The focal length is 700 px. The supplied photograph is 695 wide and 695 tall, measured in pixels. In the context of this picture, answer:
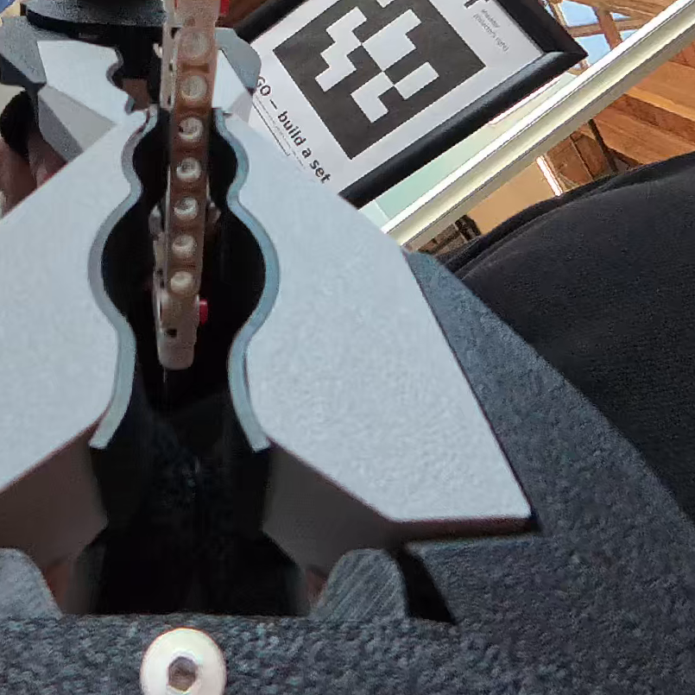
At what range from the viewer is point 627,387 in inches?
11.63

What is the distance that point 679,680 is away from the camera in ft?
0.220

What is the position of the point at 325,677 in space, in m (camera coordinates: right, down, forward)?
(-0.003, 0.022, 0.057)

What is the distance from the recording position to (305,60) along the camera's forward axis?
678 mm

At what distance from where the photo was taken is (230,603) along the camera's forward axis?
8.93 inches

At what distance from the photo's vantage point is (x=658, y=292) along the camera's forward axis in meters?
0.319

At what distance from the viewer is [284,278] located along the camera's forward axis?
93 mm

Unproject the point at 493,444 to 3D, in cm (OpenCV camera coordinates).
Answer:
(1.3, 0.8, 8.0)

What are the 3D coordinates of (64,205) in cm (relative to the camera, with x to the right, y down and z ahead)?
(-4.3, -2.1, 9.7)

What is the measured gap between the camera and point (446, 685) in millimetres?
59

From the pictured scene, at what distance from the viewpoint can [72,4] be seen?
0.736ft

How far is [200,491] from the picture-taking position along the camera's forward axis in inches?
9.39
